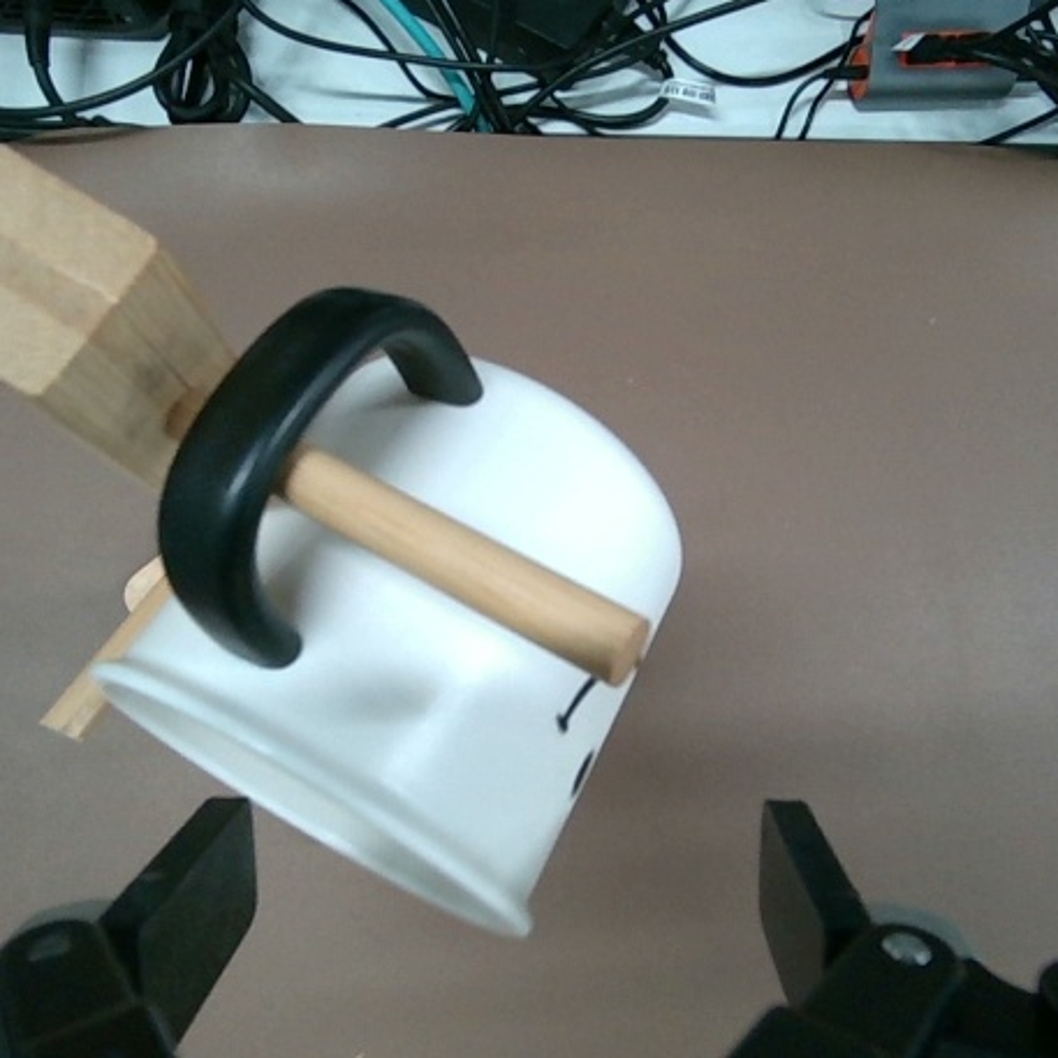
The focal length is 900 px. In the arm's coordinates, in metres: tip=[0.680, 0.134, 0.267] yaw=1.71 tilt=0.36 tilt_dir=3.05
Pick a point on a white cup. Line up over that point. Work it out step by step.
White cup: at (424, 739)
Going straight down, the gripper lands at: (506, 851)
Error right in the picture: about -0.013 m
Error up in the picture: about 0.019 m
Picture right, in the arm's axes = (cos(yaw), sin(yaw)) = (cos(1.71), sin(1.71)) = (-0.139, 0.990)
Picture up, in the arm's axes = (-sin(yaw), cos(yaw)) = (-0.990, -0.139)
Move = error right * picture right + error up * picture up = -0.013 * (-0.139, 0.990) + 0.019 * (-0.990, -0.139) = (-0.017, -0.016) m
New position = tip + move = (0.680, 0.134) + (-0.017, -0.016) = (0.663, 0.118) m
Length of the move = sqrt((-0.017)^2 + (-0.016)^2) = 0.023 m
Lined up before the move (within 0.02 m)? 0.023 >= 0.02, so no
